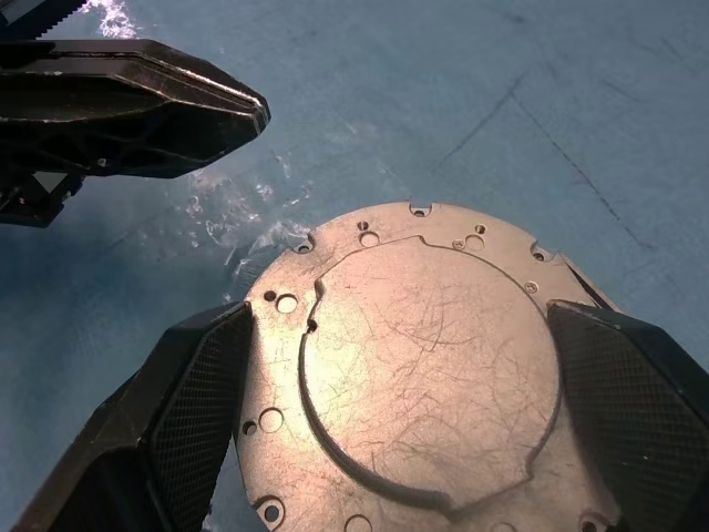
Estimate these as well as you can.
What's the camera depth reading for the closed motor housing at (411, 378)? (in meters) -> 0.090 meters
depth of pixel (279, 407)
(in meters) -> 0.090 meters
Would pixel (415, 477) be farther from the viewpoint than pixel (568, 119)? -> No
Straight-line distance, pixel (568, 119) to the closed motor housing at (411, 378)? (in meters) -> 0.167 meters
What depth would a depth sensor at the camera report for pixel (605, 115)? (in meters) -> 0.199 meters
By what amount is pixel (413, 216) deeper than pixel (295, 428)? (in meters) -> 0.027 meters
